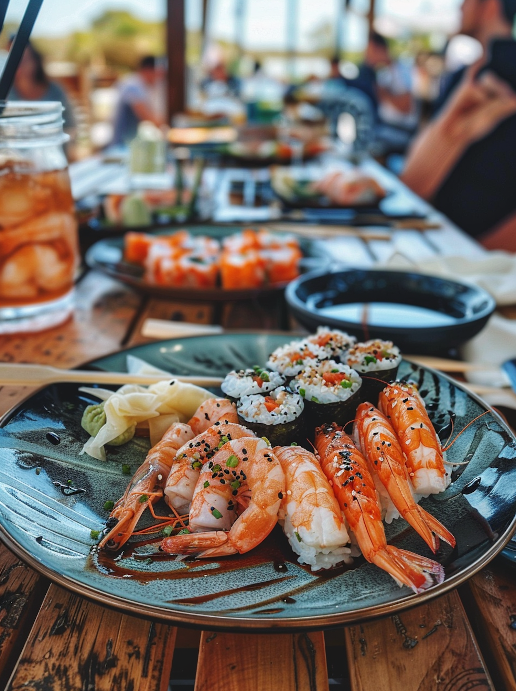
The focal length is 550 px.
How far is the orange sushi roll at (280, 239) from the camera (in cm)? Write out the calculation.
Endpoints: (256, 239), (296, 239)
True span: about 4.4 cm
Span in pixels = 296 - 256 = 40 px
Distance = focal length * true span / span in pixels = 550 * 4.4 / 40 = 60.5 cm
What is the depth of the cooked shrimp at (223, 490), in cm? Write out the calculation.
Endpoints: (263, 438), (198, 557)
True span: about 6.0 cm
Span in pixels = sqrt((263 - 198)^2 + (557 - 438)^2) = 136 px
Distance = focal length * true span / span in pixels = 550 * 6.0 / 136 = 24.3 cm
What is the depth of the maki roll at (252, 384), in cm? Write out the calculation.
Endpoints: (221, 389), (283, 377)
True span: about 3.7 cm
Span in pixels = sqrt((283 - 221)^2 + (389 - 377)^2) = 63 px
Distance = focal length * true span / span in pixels = 550 * 3.7 / 63 = 32.3 cm
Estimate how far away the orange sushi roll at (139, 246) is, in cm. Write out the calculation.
Endpoints: (142, 232), (133, 263)
True span: about 3.4 cm
Span in pixels = sqrt((142 - 133)^2 + (263 - 232)^2) = 32 px
Distance = focal length * true span / span in pixels = 550 * 3.4 / 32 = 58.4 cm
